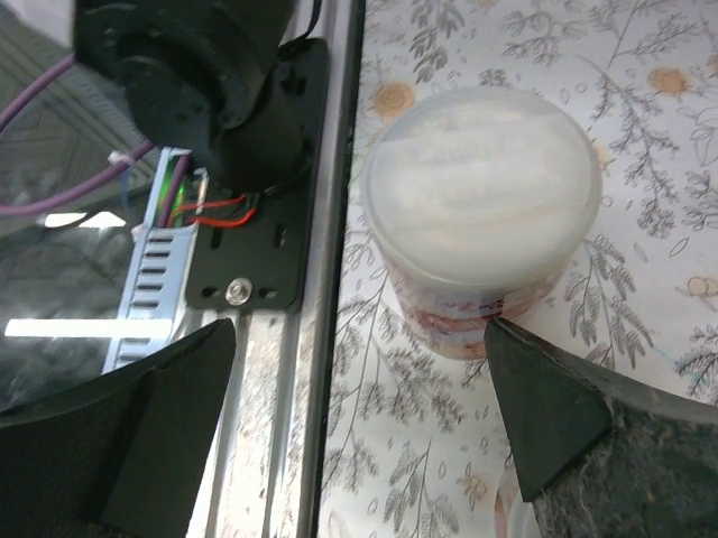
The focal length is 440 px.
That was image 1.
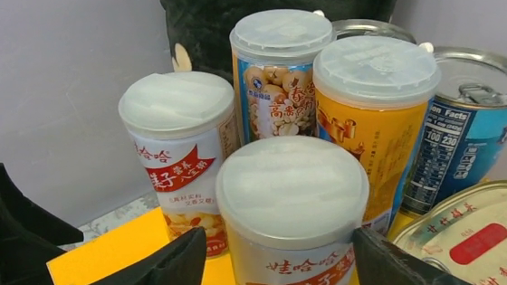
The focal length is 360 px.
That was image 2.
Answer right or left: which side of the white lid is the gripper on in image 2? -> right
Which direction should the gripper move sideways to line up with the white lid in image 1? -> right
